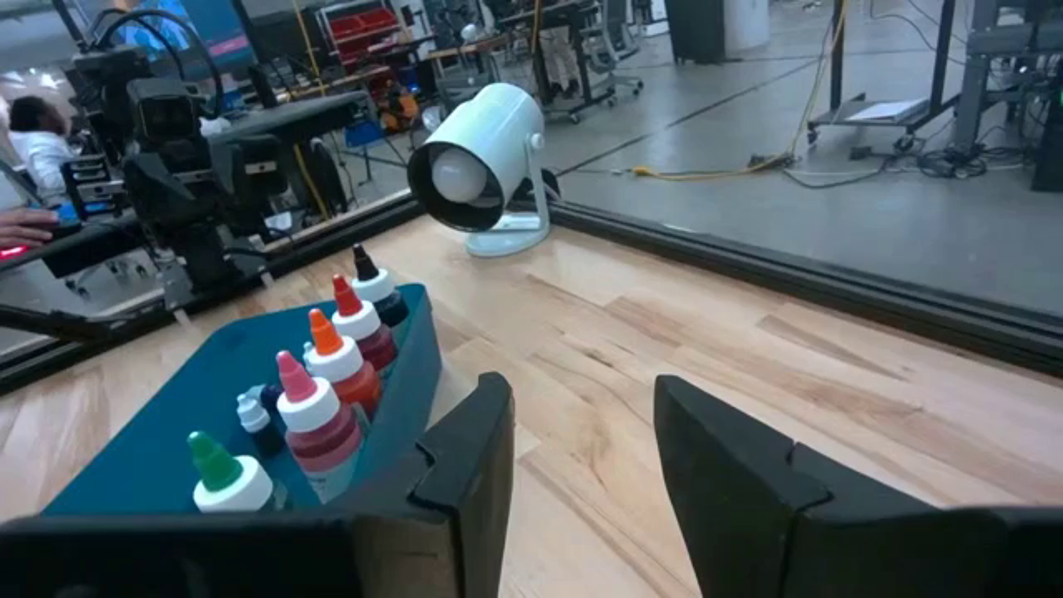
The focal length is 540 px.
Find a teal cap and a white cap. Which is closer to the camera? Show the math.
Teal cap: at (220, 467), depth ≈ 21.4 cm
White cap: at (253, 414), depth ≈ 37.6 cm
Comparison: 21.4 < 37.6
Answer: teal cap
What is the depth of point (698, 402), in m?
0.09
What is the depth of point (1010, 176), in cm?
222.8
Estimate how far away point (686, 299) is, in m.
0.45
